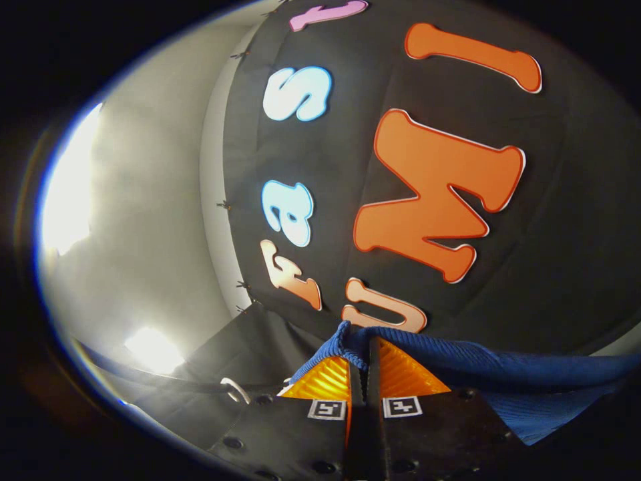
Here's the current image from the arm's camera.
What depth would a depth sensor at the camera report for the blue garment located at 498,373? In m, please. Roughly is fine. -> It's roughly 0.08 metres from the lens.
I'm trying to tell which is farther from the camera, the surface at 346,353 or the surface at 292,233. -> That would be the surface at 292,233.
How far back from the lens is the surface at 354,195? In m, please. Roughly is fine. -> 0.52 metres.
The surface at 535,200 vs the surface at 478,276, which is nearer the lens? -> The surface at 535,200.
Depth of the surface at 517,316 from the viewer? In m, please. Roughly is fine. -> Looks like 0.37 metres.
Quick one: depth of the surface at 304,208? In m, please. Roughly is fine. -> Maybe 0.66 metres.
